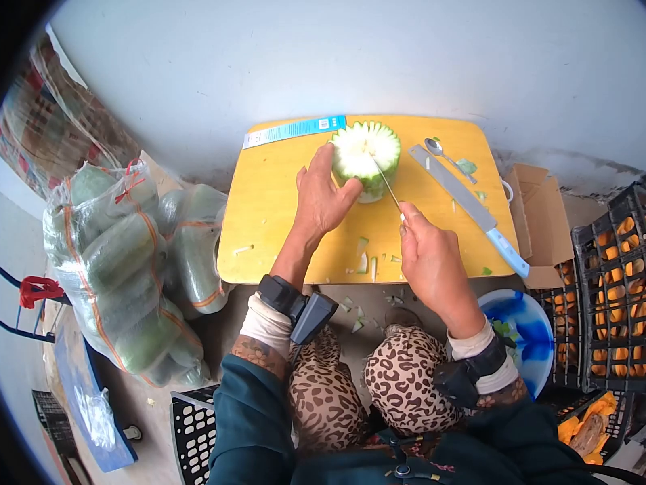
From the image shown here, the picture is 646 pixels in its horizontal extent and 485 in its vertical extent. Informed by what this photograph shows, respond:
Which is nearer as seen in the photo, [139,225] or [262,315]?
[262,315]

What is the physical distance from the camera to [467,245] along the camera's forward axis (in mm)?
396

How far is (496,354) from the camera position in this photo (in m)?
0.199

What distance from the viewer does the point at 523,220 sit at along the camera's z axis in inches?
17.67

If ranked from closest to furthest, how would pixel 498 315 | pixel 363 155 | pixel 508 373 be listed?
pixel 508 373 < pixel 363 155 < pixel 498 315

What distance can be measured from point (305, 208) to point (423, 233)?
0.495 ft

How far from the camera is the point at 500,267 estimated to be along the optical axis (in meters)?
0.375

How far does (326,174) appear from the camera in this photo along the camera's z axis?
31.5cm

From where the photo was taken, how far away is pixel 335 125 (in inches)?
20.75

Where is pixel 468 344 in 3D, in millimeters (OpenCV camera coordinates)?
(151, 108, 212)

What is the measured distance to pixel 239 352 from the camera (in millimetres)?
260

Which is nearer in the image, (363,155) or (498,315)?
(363,155)

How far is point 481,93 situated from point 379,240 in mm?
469

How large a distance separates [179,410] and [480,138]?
3.244 feet

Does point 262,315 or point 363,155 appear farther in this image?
point 363,155

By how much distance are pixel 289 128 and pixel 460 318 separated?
52.5cm

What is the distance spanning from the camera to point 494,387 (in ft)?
0.653

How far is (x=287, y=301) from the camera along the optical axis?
0.295 metres

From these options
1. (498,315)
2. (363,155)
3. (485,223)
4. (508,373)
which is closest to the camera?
(508,373)

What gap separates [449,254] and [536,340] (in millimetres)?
622

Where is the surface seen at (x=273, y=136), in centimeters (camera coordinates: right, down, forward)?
(-12.2, -24.9, 54.1)

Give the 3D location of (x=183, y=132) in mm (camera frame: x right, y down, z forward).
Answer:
(-432, -333, 616)

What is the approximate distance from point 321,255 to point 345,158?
0.169 meters
